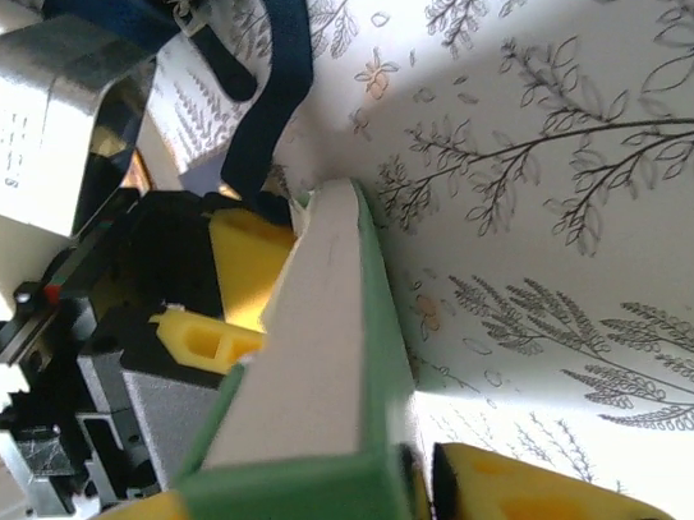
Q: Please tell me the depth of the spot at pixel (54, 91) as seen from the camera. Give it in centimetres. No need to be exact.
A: About 11 cm.
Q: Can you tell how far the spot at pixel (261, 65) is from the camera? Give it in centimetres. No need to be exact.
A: About 19 cm.
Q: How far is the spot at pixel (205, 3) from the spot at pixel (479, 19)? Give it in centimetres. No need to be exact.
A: About 15 cm.
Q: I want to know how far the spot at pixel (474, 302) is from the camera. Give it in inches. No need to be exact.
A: About 6 in.
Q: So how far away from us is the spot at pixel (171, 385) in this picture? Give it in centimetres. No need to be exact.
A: About 12 cm.
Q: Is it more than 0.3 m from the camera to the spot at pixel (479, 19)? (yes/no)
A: No.
